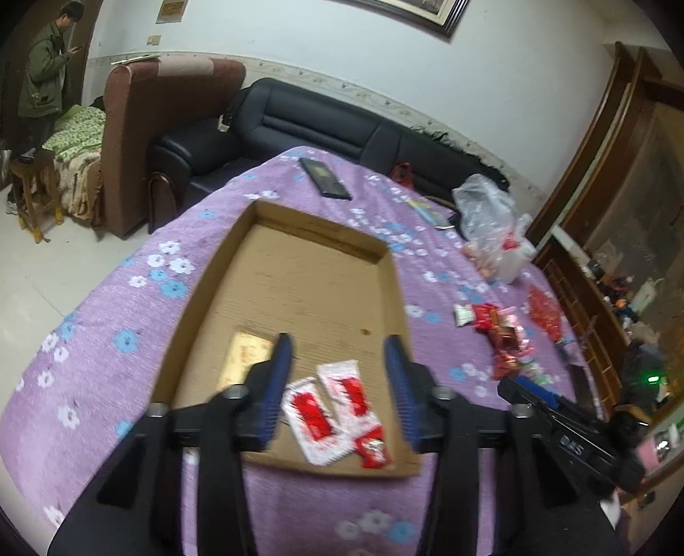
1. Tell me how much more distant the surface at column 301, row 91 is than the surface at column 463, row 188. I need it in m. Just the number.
0.708
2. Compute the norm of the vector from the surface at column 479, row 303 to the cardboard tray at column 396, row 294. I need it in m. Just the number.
0.219
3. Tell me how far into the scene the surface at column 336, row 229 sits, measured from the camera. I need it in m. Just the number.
0.373
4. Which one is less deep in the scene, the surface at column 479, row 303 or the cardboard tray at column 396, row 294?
cardboard tray at column 396, row 294
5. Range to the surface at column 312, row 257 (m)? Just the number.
0.355
